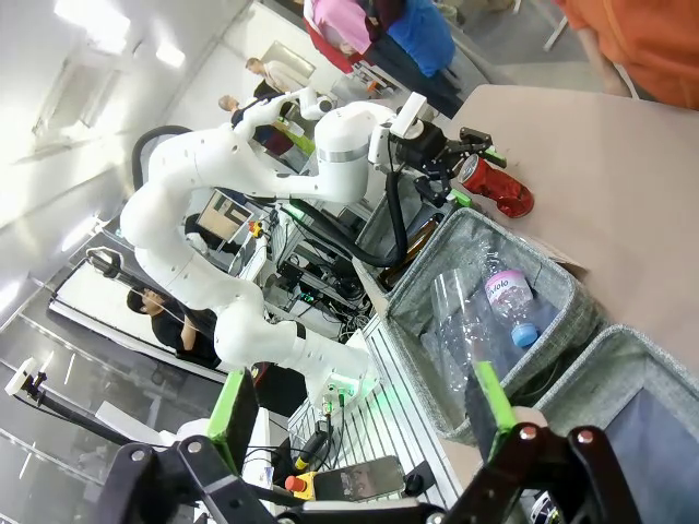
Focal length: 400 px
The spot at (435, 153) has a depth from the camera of 2 ft.
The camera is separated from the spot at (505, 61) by 9 ft.
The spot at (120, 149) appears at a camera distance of 12 ft.
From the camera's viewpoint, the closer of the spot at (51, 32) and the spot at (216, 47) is the spot at (51, 32).
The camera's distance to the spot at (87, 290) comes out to 11 ft.
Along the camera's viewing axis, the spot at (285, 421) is 4 ft out.
